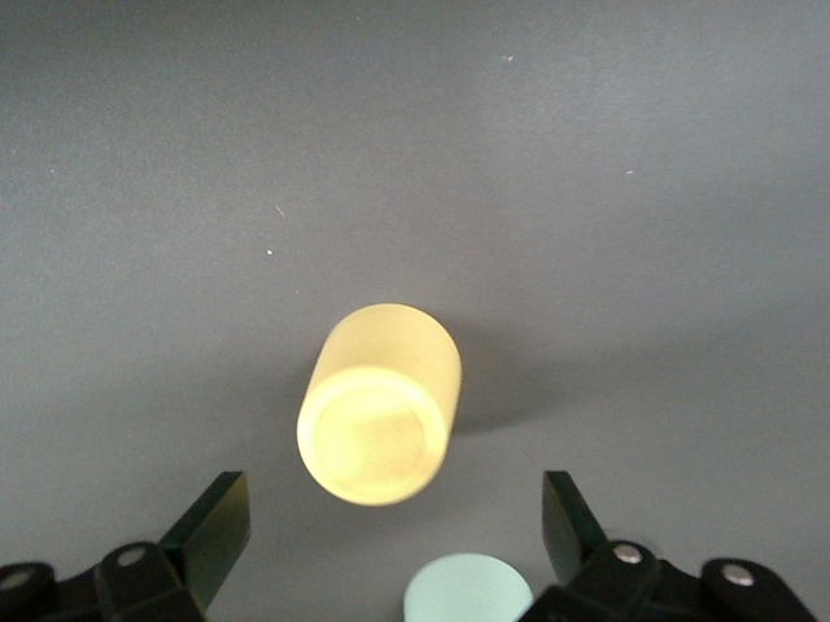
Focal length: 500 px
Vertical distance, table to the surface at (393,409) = 8.3 cm
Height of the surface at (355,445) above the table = 8.3 cm
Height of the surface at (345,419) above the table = 8.2 cm
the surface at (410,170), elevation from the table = 0.0 cm
